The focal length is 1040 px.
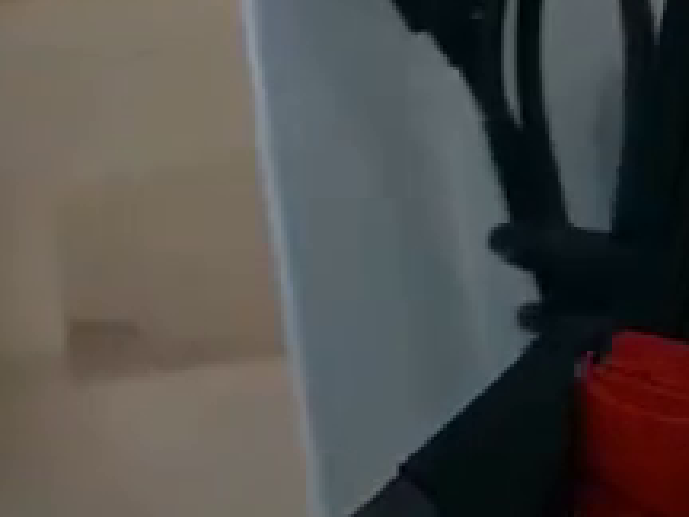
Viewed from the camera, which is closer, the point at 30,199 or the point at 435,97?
the point at 435,97

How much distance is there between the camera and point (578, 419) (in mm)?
86

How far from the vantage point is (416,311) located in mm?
220

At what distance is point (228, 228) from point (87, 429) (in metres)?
0.058

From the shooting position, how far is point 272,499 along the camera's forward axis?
243 mm

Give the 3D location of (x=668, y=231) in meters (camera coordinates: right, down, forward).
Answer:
(0.030, -0.002, 0.092)

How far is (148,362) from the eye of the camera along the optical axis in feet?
0.838

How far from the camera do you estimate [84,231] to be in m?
0.262

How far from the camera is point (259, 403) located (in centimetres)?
24.5

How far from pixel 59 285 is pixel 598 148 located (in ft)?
0.434

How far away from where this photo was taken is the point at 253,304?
0.246 meters

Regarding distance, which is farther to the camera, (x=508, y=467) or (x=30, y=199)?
(x=30, y=199)

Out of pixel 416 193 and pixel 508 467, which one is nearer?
pixel 508 467

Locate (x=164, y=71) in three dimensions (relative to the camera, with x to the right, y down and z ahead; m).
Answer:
(-0.040, -0.044, 0.255)

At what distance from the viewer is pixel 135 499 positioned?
256 millimetres

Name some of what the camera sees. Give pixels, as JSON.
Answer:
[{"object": "red band", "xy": [668, 442]}]

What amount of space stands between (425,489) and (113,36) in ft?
0.683

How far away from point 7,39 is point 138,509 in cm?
11.7
